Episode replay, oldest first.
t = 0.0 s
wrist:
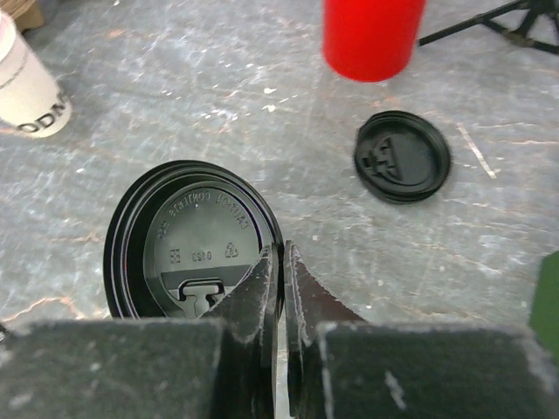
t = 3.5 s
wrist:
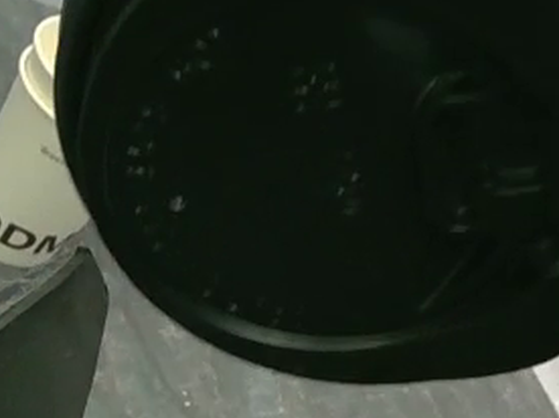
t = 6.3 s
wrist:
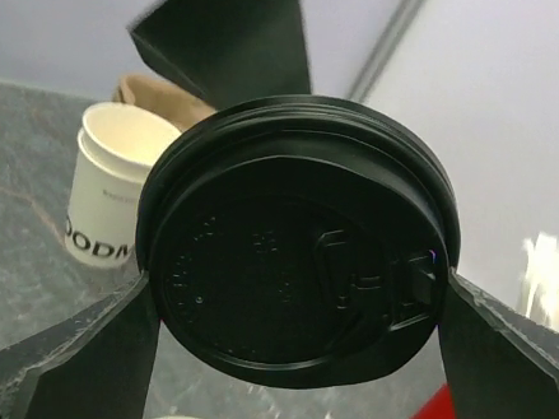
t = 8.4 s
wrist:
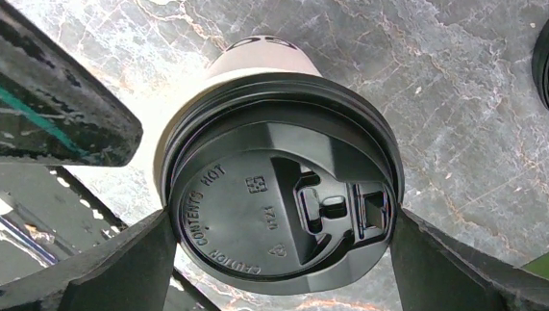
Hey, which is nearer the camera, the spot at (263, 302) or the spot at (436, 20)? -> The spot at (436, 20)
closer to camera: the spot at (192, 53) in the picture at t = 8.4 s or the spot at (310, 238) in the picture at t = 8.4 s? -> The spot at (310, 238) in the picture at t = 8.4 s
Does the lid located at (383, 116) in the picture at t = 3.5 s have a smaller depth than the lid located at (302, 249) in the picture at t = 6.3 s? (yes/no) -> Yes
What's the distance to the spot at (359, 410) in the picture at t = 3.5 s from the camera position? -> Around 61.5 centimetres
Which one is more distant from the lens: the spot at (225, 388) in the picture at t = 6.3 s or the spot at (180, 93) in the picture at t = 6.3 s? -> The spot at (180, 93) in the picture at t = 6.3 s
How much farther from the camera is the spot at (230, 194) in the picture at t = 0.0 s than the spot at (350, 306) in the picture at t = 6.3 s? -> 3.1 centimetres
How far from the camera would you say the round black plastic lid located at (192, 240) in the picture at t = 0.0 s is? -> Around 17.6 centimetres
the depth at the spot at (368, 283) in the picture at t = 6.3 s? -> Around 13.4 centimetres
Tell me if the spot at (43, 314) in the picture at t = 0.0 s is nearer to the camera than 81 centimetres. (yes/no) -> Yes
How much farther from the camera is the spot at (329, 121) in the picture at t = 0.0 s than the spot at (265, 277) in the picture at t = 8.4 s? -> 25.3 centimetres
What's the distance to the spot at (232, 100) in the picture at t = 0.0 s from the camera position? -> Around 43.3 centimetres
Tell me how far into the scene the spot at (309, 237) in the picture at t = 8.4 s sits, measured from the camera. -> Around 14.7 centimetres
